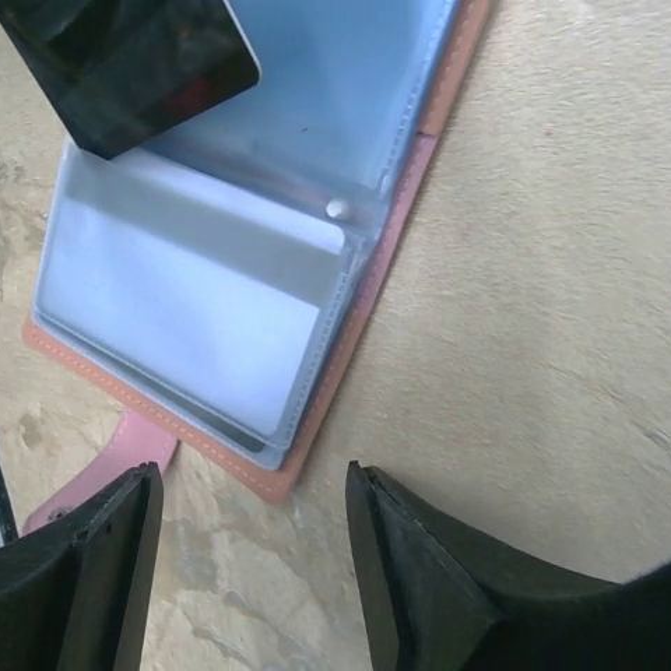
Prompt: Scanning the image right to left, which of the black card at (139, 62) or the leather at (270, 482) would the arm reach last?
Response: the black card

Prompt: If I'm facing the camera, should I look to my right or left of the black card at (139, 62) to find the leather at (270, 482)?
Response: left

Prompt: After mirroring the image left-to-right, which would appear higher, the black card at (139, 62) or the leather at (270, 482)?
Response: the black card

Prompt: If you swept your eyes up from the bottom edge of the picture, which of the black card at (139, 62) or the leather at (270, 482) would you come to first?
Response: the leather

